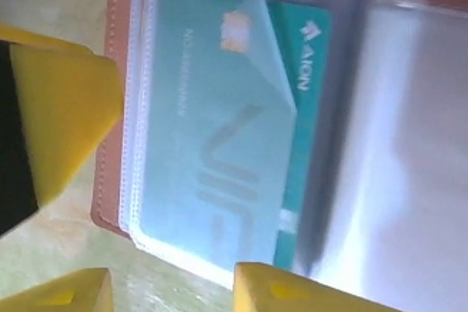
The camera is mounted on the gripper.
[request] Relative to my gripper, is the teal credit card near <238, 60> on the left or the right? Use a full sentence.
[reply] To line up with the teal credit card near <238, 60>, the gripper must shift right.
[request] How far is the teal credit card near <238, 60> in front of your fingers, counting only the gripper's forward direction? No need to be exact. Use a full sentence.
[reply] The teal credit card near <238, 60> lies ahead of the gripper tips, along the gripper axis, by 0.08 meters.
